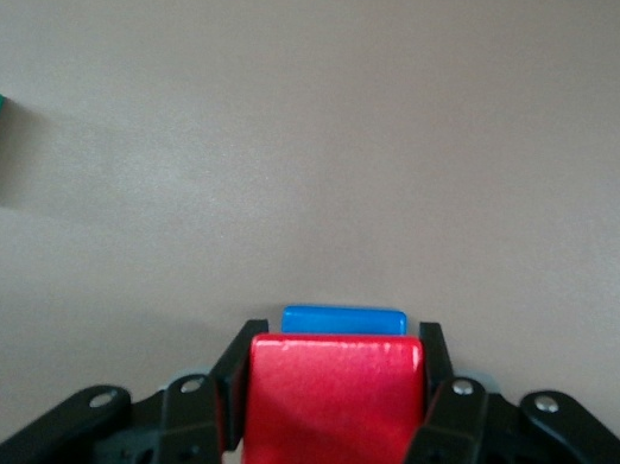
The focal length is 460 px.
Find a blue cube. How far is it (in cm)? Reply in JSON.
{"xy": [345, 319], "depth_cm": 18.2}
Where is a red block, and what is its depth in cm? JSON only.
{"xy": [337, 394], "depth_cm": 13.0}
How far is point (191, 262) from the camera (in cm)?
22.8
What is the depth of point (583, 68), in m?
0.26
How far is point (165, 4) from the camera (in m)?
0.26
